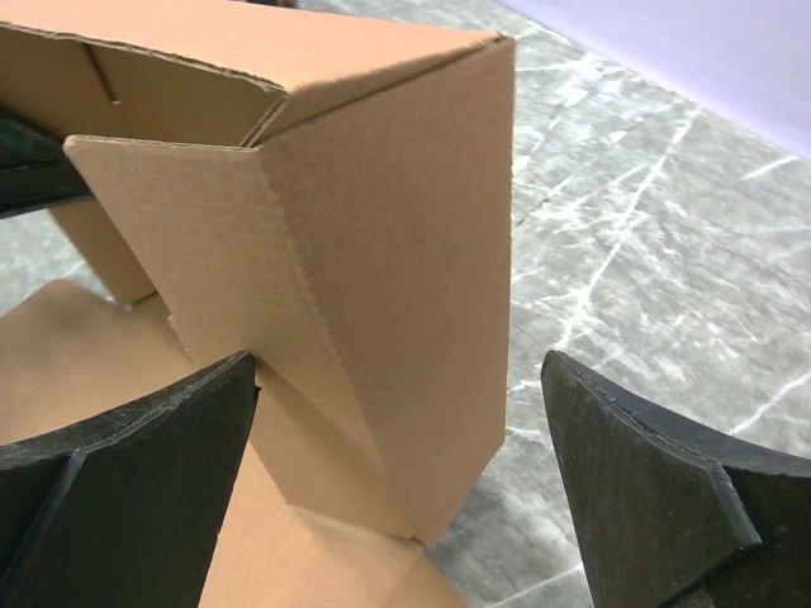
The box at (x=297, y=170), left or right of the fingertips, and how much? 17mm to the left or so.
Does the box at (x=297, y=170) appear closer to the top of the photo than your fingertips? Yes.
